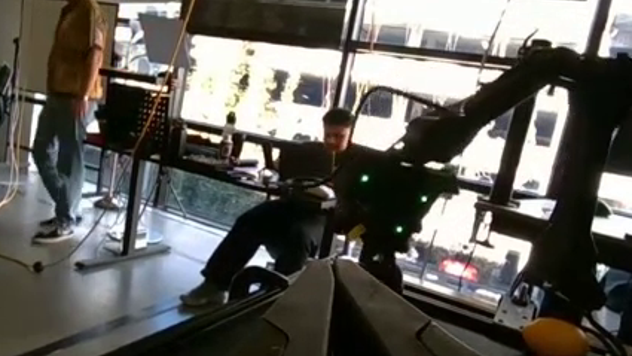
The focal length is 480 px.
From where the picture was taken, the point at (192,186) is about 382 cm away.
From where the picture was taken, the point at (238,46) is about 379 cm away.
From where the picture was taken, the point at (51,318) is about 210 cm away.
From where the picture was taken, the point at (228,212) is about 369 cm away.
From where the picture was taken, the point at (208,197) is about 375 cm away.
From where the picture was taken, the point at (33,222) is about 322 cm away.
